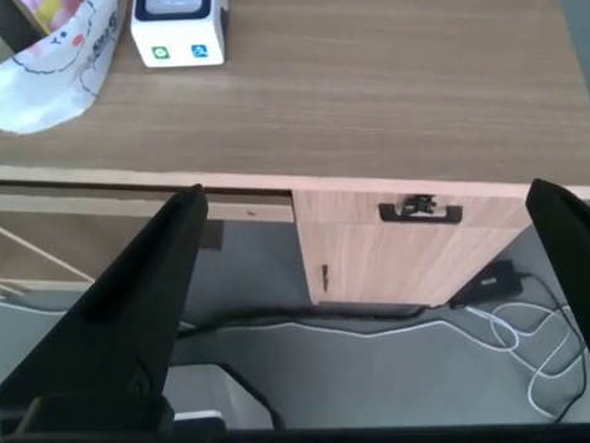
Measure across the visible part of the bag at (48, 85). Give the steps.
True size ≈ 7.6 cm
Opposite edges: (29, 47), (67, 120)
Size in the image = √((67 - 29)² + (120 - 47)²) = 82 px
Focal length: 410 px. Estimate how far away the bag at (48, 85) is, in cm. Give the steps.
Distance from the camera = focal length · true size / size in the image = 410 · 7.6 / 82 = 38.0 cm
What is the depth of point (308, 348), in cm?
104.3
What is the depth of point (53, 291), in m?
1.050
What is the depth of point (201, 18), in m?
0.442
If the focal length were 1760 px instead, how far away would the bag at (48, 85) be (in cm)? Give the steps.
Distance from the camera = focal length · true size / size in the image = 1760 · 7.6 / 82 = 163.1 cm
